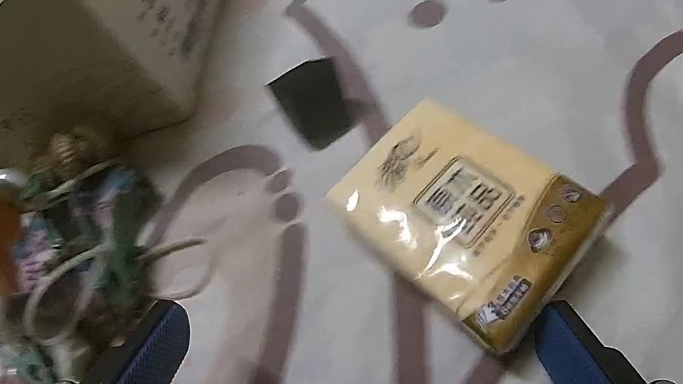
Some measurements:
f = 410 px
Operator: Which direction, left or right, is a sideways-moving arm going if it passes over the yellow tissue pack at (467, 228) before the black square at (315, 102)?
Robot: Left.
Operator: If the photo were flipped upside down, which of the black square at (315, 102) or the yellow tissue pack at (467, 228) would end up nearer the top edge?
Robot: The yellow tissue pack.
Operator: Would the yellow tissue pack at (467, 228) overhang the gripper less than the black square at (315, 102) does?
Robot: No.
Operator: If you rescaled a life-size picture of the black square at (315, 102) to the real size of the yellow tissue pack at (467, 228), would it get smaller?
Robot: No.
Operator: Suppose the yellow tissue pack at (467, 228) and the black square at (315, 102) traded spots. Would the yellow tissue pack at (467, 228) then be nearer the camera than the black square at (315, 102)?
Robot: No.
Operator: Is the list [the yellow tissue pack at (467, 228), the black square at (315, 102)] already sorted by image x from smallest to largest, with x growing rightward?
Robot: No.
